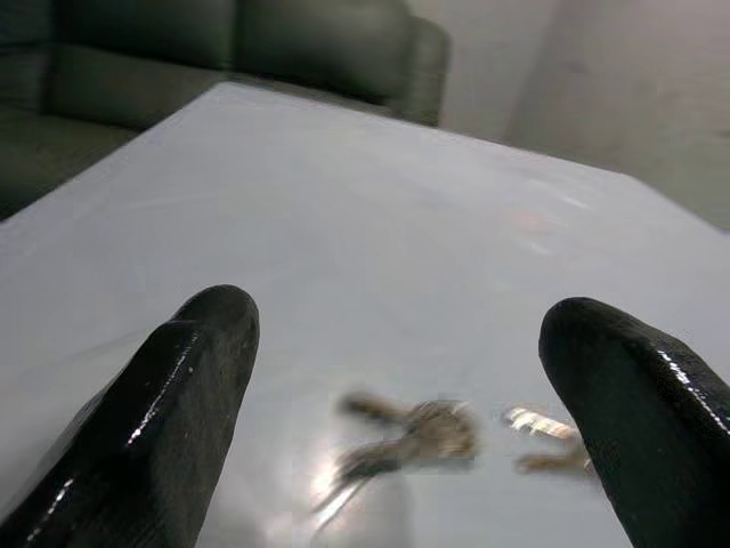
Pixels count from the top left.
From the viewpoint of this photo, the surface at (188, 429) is 67 mm away.
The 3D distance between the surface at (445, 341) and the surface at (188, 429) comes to 201 mm.
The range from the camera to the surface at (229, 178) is 389 mm.
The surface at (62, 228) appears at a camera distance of 261 mm.
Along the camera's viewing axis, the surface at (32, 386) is 166 mm out.
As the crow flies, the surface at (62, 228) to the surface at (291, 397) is 175 mm.
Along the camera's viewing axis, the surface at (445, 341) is 255 mm out.
